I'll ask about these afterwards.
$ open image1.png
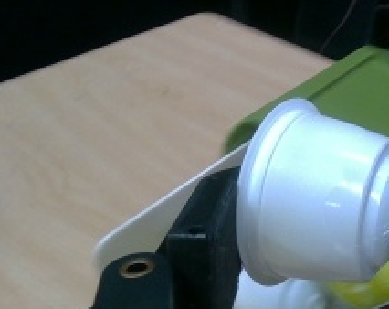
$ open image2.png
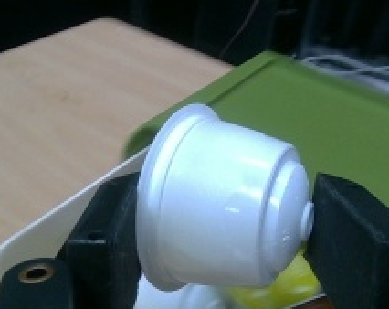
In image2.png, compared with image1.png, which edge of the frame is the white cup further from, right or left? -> Right.
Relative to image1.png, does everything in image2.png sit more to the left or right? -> Left.
